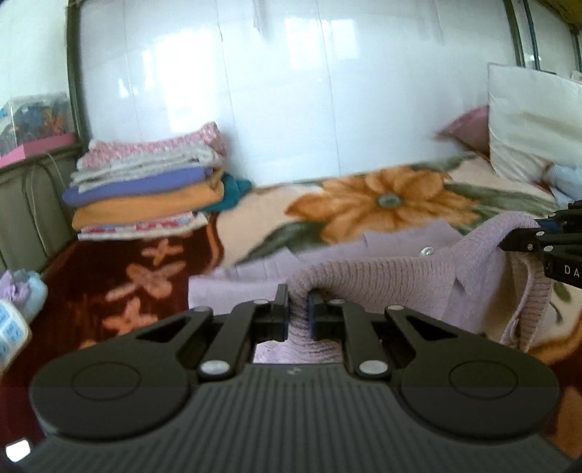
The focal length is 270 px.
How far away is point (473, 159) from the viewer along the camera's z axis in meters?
0.814

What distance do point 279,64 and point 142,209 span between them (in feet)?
1.997

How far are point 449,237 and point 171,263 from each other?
54.9 centimetres

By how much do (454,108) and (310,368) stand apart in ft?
3.975

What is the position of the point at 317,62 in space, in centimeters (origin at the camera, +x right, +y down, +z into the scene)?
(7.2, -54.3, 78.3)

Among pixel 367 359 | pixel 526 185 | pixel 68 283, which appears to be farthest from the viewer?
pixel 526 185

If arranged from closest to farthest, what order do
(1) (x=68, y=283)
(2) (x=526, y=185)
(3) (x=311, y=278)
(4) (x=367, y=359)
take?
(4) (x=367, y=359), (3) (x=311, y=278), (1) (x=68, y=283), (2) (x=526, y=185)

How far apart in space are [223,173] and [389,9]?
0.858 m

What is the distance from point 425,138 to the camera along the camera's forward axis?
959 millimetres

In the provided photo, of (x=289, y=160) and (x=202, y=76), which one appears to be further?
(x=289, y=160)

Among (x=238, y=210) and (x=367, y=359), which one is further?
(x=238, y=210)

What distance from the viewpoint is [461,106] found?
3.023 feet

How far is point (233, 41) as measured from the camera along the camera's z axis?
0.709m

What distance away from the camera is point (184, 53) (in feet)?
2.275

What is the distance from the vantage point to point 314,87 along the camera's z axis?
821 millimetres

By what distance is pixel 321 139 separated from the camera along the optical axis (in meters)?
0.901

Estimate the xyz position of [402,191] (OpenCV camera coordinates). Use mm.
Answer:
(295, -94, 702)

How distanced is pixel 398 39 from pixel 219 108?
27.61 inches

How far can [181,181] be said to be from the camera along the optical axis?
624 millimetres

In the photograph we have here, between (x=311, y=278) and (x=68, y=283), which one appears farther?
(x=68, y=283)

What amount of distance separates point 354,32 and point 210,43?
0.489 meters

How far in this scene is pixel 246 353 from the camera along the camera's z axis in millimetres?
71

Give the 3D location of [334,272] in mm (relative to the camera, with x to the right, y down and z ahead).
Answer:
(21, 25, 142)
